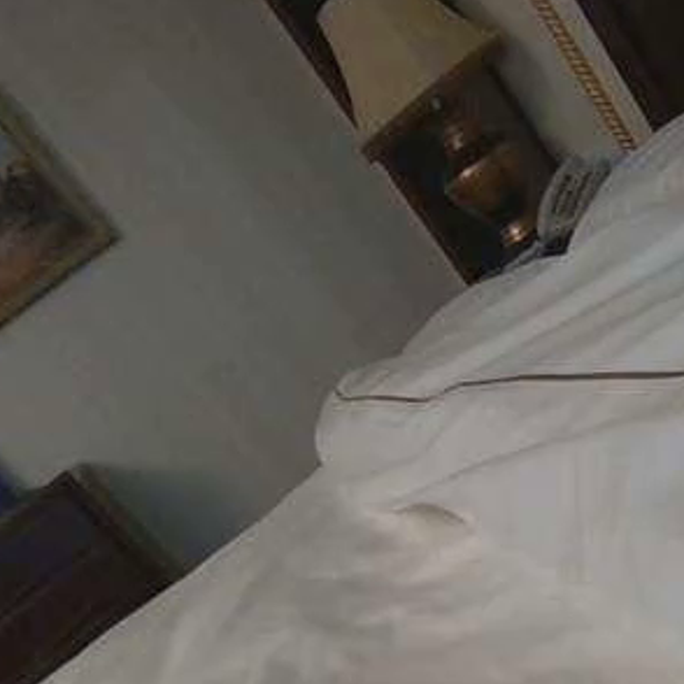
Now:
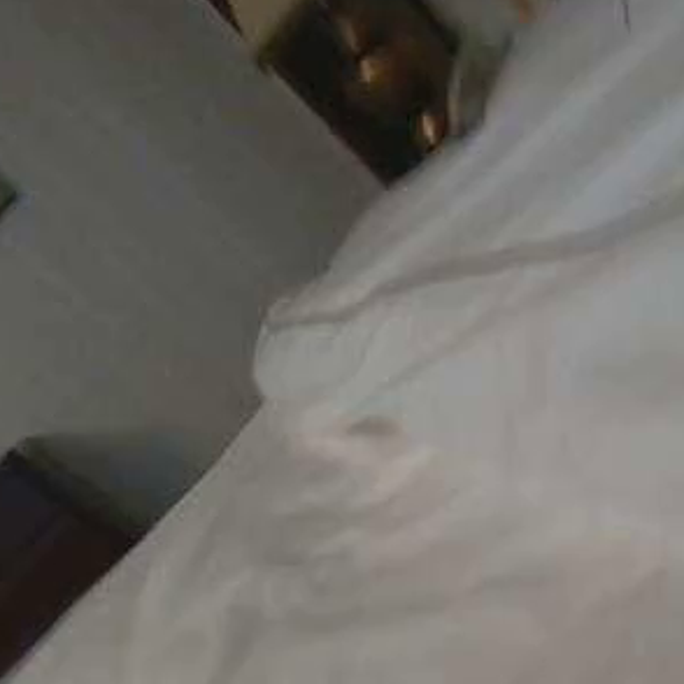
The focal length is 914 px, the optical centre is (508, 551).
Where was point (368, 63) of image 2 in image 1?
[469, 170]
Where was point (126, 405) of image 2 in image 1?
[182, 447]
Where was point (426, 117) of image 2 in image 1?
[516, 226]
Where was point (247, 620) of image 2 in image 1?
[284, 676]
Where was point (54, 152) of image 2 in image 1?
[161, 204]
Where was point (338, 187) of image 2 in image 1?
[424, 278]
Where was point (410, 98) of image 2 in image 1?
[503, 207]
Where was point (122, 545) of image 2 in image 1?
[153, 581]
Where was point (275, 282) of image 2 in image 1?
[344, 353]
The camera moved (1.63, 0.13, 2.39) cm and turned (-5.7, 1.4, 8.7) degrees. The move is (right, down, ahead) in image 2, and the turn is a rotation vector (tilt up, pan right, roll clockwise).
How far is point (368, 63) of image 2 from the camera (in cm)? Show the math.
In image 1: (469, 170)
Lens distortion: small
Corrected for the turn = (469, 170) rotated by (5.7, -1.4, -8.7) degrees = (377, 70)
Parallax in x = 377 − 368 = 9 px, too small to triangulate
Depth by eye ≈ 207.0 cm
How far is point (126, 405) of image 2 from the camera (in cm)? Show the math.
In image 1: (182, 447)
Lens distortion: small
Corrected for the turn = (182, 447) rotated by (5.7, -1.4, -8.7) degrees = (133, 406)
Parallax in x = 133 − 126 = 7 px, too small to triangulate
Depth by eye ≈ 316.1 cm
